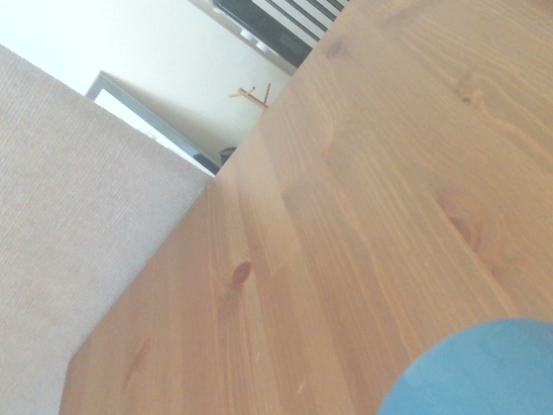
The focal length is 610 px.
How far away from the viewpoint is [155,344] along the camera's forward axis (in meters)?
0.53

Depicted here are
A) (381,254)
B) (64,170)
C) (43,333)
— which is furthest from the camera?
(43,333)

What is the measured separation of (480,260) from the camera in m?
0.28

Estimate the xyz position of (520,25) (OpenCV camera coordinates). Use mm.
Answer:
(135, -101, 340)

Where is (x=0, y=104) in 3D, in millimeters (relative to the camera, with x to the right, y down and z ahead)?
(-257, -96, 584)

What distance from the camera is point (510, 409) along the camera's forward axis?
140 millimetres

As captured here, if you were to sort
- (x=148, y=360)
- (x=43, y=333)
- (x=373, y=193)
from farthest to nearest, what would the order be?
1. (x=43, y=333)
2. (x=148, y=360)
3. (x=373, y=193)

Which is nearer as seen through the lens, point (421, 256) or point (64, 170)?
point (421, 256)

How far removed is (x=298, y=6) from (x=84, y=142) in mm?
1233

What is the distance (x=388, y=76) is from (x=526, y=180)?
0.18m

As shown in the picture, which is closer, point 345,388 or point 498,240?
point 498,240

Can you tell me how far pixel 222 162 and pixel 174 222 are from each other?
4.981ft

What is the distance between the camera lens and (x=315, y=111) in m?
0.51

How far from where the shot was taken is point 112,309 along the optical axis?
0.68 metres

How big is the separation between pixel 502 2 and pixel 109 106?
5.982 feet

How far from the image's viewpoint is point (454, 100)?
35.4 centimetres

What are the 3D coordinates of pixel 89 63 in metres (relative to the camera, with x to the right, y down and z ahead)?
(-0.587, -0.454, 1.959)

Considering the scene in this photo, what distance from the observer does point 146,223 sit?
2.174 feet

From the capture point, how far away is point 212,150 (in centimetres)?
216.5

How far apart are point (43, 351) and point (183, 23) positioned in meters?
1.39

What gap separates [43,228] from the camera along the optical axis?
2.116 feet

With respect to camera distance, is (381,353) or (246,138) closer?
(381,353)
